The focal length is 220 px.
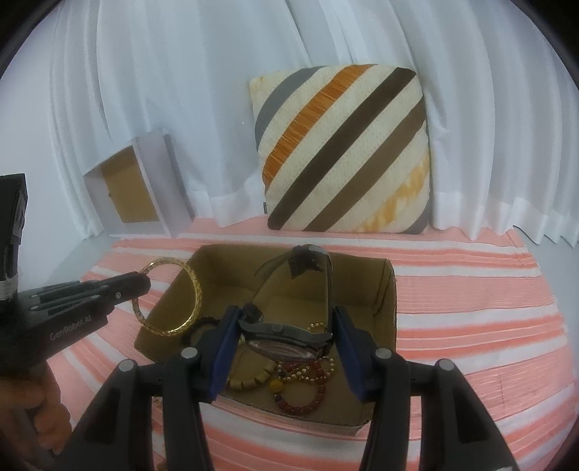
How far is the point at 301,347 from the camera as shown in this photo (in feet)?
0.320

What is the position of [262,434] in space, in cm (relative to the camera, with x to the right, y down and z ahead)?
(-2.6, 20.7, 18.5)

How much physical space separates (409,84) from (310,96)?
0.213m

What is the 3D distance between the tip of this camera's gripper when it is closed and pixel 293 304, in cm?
21.0

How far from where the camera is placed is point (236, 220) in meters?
0.578

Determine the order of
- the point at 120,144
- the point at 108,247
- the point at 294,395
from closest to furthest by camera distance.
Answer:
the point at 294,395 → the point at 120,144 → the point at 108,247

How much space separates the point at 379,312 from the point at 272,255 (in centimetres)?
16.6

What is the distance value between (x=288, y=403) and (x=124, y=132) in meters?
0.860

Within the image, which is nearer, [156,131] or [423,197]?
[423,197]

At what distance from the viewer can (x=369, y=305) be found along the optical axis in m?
0.300

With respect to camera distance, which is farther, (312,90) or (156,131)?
(156,131)

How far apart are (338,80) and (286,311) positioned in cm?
44.5

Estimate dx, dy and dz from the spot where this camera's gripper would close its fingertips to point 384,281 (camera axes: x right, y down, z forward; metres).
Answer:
(0.122, 0.004, 0.129)

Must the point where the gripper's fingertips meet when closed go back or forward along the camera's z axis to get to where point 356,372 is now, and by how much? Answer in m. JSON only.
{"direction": "back", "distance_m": 0.060}

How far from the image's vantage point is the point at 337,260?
0.904 feet

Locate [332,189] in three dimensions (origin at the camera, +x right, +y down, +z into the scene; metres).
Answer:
(0.092, -0.118, 0.423)

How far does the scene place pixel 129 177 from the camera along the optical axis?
614mm

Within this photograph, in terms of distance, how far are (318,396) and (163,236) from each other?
1.948ft

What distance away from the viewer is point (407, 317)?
0.930 ft

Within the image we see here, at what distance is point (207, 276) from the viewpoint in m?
0.355

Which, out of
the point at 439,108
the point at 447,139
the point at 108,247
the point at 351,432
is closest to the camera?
the point at 351,432

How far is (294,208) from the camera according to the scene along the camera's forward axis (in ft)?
1.562

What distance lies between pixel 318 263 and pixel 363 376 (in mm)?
85

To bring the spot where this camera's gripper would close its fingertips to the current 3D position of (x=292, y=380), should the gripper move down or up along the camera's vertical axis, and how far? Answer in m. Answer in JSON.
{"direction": "down", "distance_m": 0.121}

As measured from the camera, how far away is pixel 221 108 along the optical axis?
1.394ft

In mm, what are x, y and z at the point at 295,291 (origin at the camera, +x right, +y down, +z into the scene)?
(15, 64, 333)

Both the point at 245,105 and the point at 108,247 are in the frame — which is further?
the point at 108,247
